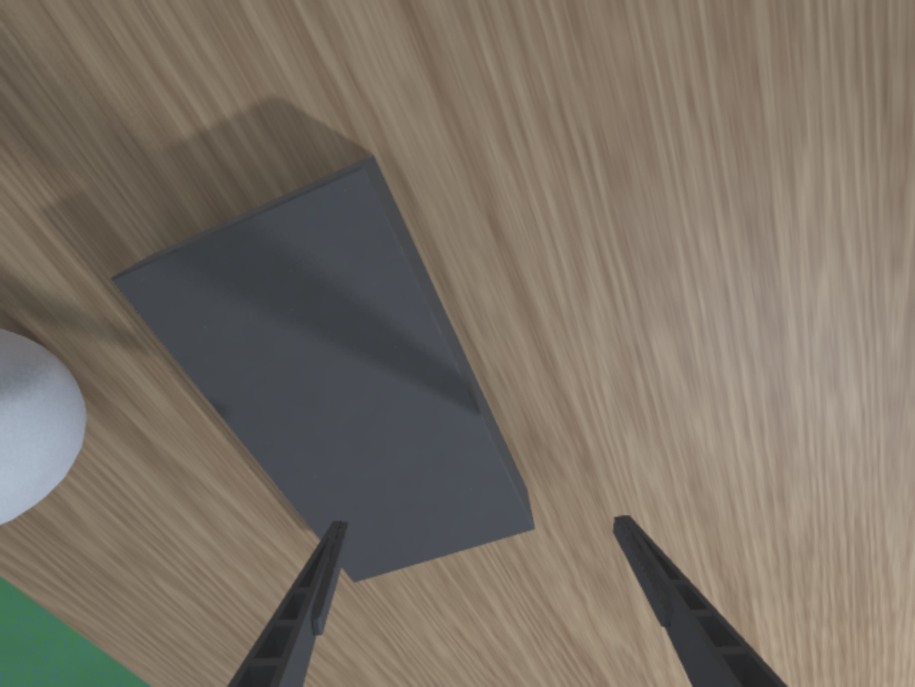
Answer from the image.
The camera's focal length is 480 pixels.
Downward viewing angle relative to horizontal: 62 deg
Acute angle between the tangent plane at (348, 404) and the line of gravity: 90 deg
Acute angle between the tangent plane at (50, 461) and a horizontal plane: 78 deg
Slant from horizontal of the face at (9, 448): 64 deg
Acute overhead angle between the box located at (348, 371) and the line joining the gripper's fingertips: 68 deg
